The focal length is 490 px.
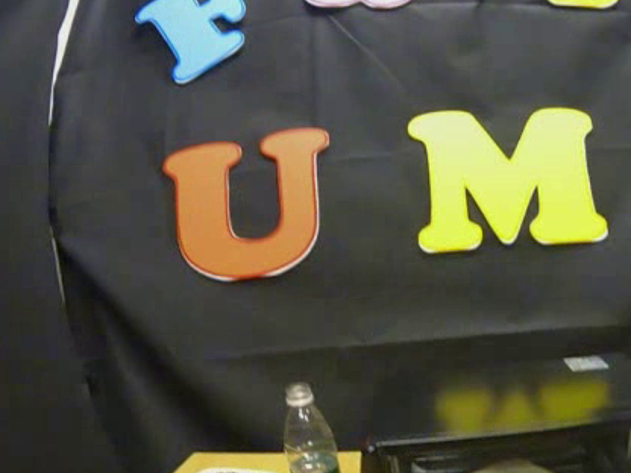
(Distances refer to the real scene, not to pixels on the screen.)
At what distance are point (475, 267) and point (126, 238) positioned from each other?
65.0 cm

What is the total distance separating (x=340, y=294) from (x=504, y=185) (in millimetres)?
359

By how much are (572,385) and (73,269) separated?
90.1 centimetres

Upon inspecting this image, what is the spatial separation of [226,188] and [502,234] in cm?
50.1

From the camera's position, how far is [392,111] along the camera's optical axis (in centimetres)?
85.7

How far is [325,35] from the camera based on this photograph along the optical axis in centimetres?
88.5

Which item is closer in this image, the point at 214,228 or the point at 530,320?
the point at 530,320

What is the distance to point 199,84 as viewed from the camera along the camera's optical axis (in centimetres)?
92.5

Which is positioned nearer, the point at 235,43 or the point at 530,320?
the point at 530,320

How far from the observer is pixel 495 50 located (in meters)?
0.83

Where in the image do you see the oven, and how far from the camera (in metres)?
[522,467], 0.423 metres

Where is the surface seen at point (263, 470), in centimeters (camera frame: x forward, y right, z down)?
(64.0, -9.5, 38.3)

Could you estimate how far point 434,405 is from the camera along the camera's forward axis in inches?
17.49

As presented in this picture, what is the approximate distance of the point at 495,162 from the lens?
2.662ft

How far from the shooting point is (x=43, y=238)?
33.18 inches

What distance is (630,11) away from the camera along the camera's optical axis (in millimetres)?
764

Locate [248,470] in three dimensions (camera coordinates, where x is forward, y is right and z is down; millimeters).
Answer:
(646, -119, 385)
